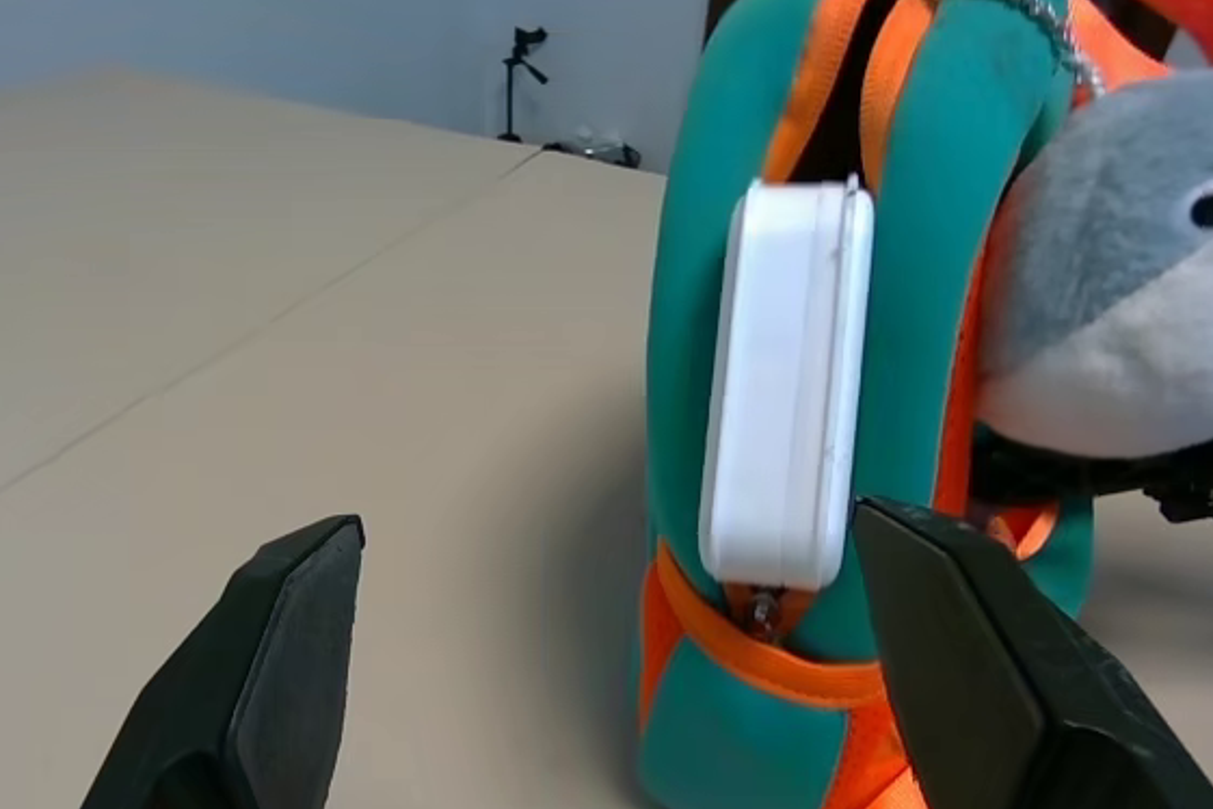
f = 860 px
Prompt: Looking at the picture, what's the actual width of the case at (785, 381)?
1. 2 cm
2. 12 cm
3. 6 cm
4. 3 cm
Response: 4

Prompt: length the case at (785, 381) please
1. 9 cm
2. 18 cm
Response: 1

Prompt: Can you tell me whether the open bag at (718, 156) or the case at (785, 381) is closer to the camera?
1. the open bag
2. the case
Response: 2

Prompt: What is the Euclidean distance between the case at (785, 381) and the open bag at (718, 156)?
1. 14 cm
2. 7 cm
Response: 2

